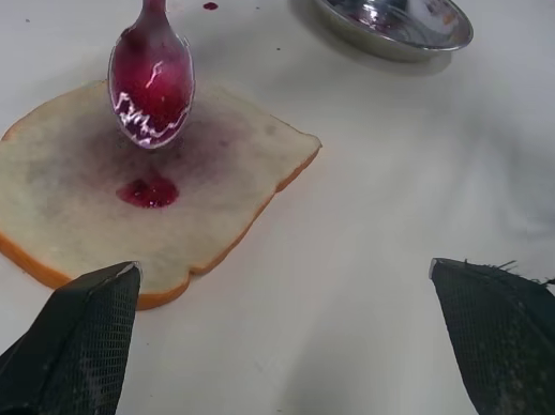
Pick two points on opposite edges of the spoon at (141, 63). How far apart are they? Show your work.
True size ≈ 2.7 cm
Endpoints: (109, 63), (192, 63)
Apparent size = 192 − 109 = 83 px
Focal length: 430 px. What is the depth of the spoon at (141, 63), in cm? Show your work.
Distance = focal length × true size ÷ apparent size = 430 × 2.7 ÷ 83 = 14.0 cm
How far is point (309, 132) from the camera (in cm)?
23.5
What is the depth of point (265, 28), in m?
0.299
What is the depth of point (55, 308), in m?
0.071
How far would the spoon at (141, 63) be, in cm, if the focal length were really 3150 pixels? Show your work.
Distance = focal length × true size ÷ apparent size = 3150 × 2.7 ÷ 83 = 102.5 cm
